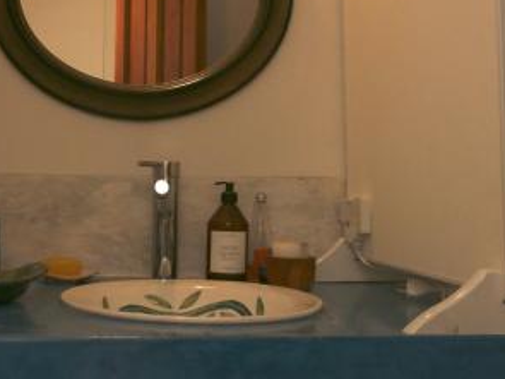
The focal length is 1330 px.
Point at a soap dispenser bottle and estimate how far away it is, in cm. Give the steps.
Location: (226, 239)
Opposite edges: (226, 278), (228, 182)
Apparent span = sqrt((228 - 226)**2 + (278 - 182)**2) = 96 px
Physical span ~ 17.6 cm
Depth = focal length * physical span / apparent span = 1330 * 17.6 / 96 = 243.8 cm
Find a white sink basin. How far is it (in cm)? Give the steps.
Location: (192, 300)
Opposite edges: (62, 297), (322, 304)
Apparent span = sqrt((322 - 62)**2 + (304 - 297)**2) = 260 px
Physical span ~ 45.4 cm
Depth = focal length * physical span / apparent span = 1330 * 45.4 / 260 = 232.2 cm
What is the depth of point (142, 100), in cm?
253.0
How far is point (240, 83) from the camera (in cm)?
255.1
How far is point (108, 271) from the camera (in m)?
2.51
